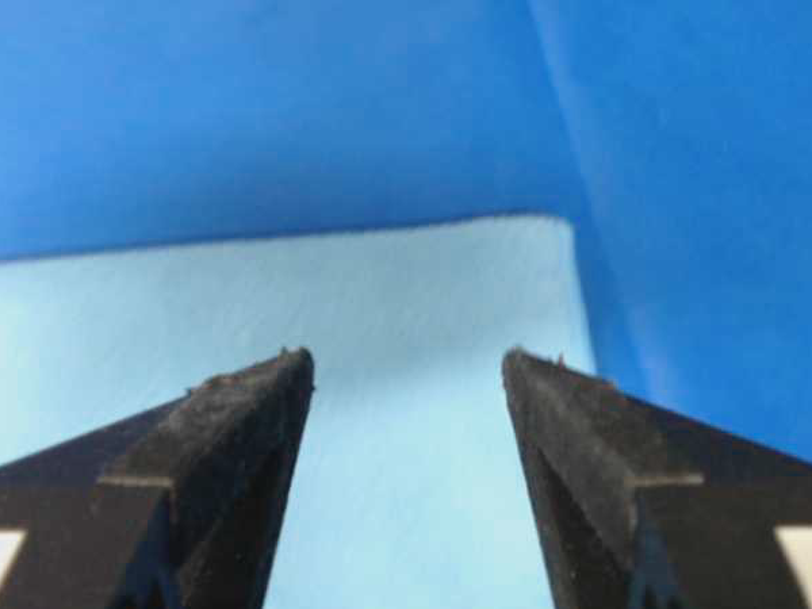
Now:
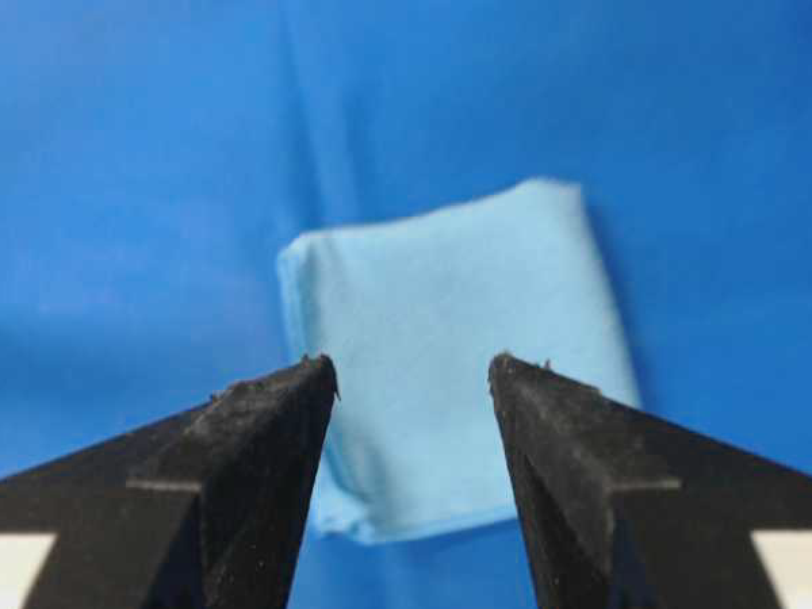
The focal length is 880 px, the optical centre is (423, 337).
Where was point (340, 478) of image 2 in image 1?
out of view
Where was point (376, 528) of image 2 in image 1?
out of view
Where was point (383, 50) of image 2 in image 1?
out of view
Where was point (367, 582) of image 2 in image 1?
out of view
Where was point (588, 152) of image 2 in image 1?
[239, 189]
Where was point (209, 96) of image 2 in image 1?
out of view
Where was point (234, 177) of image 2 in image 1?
out of view
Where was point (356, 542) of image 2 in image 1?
out of view
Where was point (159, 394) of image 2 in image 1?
out of view
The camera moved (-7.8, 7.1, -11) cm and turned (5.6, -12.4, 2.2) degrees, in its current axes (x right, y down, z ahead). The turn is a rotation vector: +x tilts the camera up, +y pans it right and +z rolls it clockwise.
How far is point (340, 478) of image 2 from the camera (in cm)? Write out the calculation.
Same point in image 1: out of view, so can't triangulate
Depth by eye ≈ 36.3 cm
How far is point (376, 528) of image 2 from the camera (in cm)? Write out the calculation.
Same point in image 1: out of view, so can't triangulate
Depth by eye ≈ 36.3 cm
